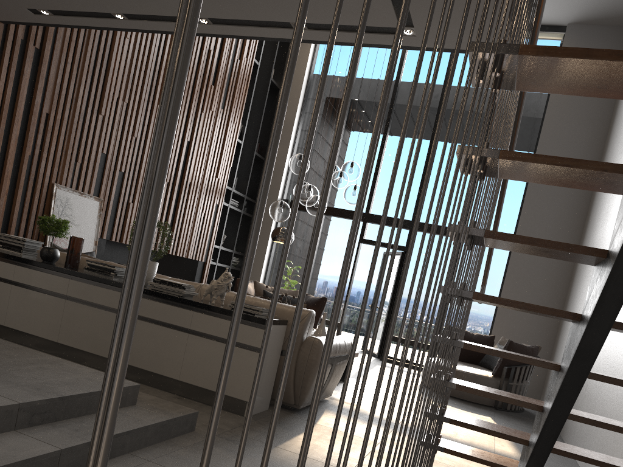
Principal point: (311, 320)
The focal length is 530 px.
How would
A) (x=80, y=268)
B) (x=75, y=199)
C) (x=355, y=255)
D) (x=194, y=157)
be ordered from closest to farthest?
1. (x=80, y=268)
2. (x=75, y=199)
3. (x=194, y=157)
4. (x=355, y=255)

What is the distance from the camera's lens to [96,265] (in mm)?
4258

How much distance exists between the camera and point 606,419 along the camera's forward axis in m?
2.62

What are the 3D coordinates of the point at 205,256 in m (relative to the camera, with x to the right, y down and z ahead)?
(-1.72, -1.04, 8.64)

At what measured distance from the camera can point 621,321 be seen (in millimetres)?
4301

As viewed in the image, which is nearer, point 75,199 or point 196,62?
point 75,199

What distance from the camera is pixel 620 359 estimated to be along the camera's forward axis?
13.2 ft

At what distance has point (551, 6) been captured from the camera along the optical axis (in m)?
8.12

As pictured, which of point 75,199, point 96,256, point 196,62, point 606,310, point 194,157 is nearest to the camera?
point 606,310

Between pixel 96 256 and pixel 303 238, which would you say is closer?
pixel 96 256

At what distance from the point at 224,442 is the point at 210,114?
6130 millimetres

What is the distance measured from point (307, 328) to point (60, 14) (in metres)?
3.17

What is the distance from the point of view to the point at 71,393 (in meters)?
2.52

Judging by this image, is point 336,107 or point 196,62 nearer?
point 196,62

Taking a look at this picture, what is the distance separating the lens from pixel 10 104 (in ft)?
16.1

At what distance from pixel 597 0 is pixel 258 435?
8258 millimetres

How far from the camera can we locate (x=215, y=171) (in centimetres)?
830

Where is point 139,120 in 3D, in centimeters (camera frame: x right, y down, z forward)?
(-209, -244, 648)

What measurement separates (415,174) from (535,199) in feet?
6.76

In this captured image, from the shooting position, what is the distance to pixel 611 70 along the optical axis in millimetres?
1469

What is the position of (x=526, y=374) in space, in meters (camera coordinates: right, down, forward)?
(2.75, 0.69, 6.80)

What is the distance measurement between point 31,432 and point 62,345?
2161 millimetres

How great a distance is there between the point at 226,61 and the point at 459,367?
5584mm
